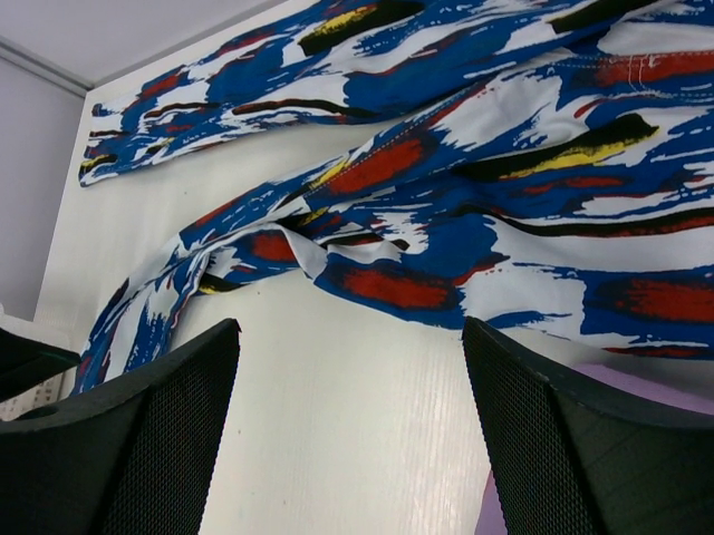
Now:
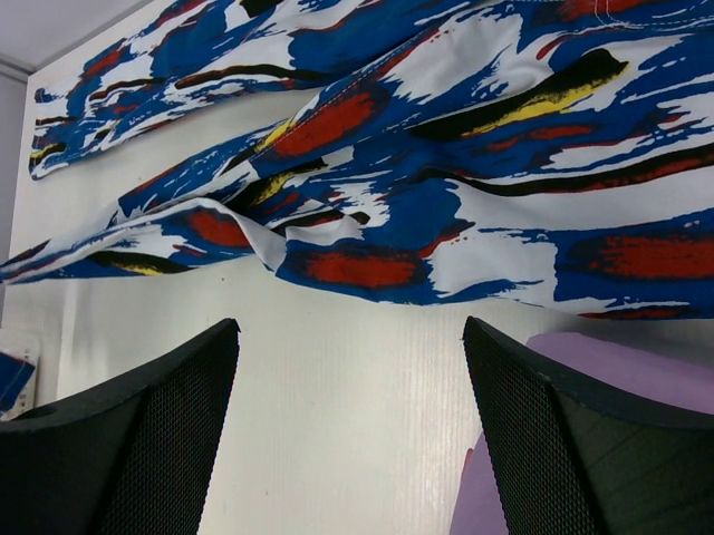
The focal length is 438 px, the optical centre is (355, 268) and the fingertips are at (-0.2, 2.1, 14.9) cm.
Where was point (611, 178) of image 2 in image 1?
[638, 227]
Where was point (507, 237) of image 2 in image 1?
[539, 272]
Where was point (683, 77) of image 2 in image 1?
[708, 144]
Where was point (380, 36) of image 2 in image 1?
[431, 84]
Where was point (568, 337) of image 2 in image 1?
[591, 368]
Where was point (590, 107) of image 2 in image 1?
[622, 162]
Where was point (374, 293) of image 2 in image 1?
[405, 312]
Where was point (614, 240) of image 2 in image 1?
[639, 282]
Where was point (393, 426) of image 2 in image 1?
[415, 444]
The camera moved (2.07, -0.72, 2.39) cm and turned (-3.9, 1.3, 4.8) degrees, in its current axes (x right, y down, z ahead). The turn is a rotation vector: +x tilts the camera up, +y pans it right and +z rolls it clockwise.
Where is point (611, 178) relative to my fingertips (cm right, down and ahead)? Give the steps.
Match in image 1: (638, 227)
Lens distortion: small, but the parallax is too slight for a reliable depth
Depth by eye ≈ 22.8 cm
Right of the camera ≈ 13.5 cm
Down from the camera ≈ -4.8 cm
Offset = (right, down, depth) - fingertips = (13.5, -4.8, 22.8) - (-0.2, 2.1, 14.9) = (13.7, -6.9, 7.9) cm
Would closing now pinch that exact spot? no
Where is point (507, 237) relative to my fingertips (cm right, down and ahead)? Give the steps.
Match in image 1: (539, 272)
Lens distortion: small, but the parallax is too slight for a reliable depth
Depth by eye ≈ 23.7 cm
Right of the camera = (x - centre x) * depth / focal length = (507 - 355) * 23.7 / 438 = 8.2 cm
Down from the camera = (y - centre y) * depth / focal length = (237 - 268) * 23.7 / 438 = -1.7 cm
Offset = (right, down, depth) - fingertips = (8.2, -1.7, 23.7) - (-0.2, 2.1, 14.9) = (8.4, -3.8, 8.8) cm
Would closing now pinch that exact spot? no
